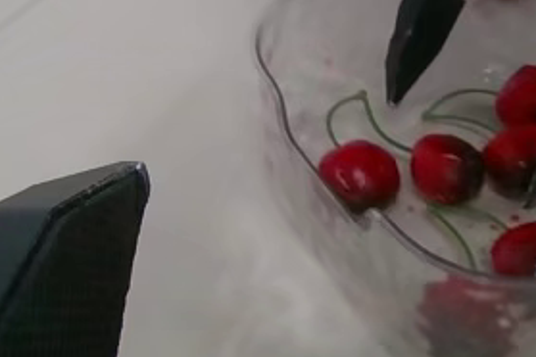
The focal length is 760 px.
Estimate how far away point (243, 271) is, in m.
0.279
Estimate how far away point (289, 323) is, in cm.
26.6
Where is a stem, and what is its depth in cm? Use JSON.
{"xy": [435, 215], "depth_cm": 30.3}
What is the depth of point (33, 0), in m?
0.399
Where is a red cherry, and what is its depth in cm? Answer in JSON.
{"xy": [358, 169], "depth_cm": 29.5}
